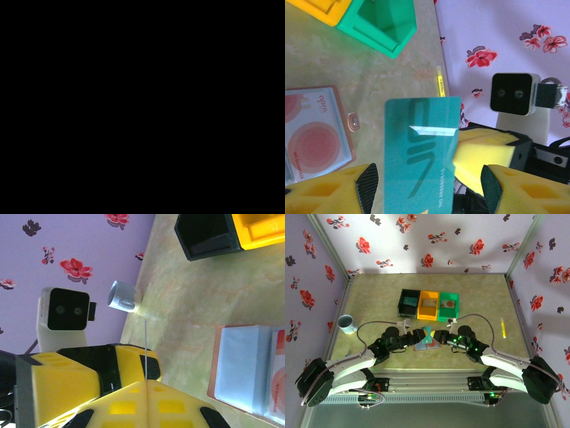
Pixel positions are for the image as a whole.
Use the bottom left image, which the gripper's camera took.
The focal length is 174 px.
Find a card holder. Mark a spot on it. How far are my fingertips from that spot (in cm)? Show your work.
Where the fingertips would meet: at (147, 389), depth: about 9.3 cm
Card holder: at (240, 368), depth: about 20.7 cm
Ahead = object depth - fingertip depth = 20.7 - 9.3 = 11.4 cm
Right of the fingertips: about 11.5 cm
Down from the fingertips: about 2.0 cm
Total distance = sqrt(ahead^2 + right^2 + down^2) = sqrt(11.4^2 + 11.5^2 + 2.0^2) = 16.3 cm
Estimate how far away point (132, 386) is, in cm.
8.3
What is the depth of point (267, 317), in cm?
20.5
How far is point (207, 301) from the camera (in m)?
0.302
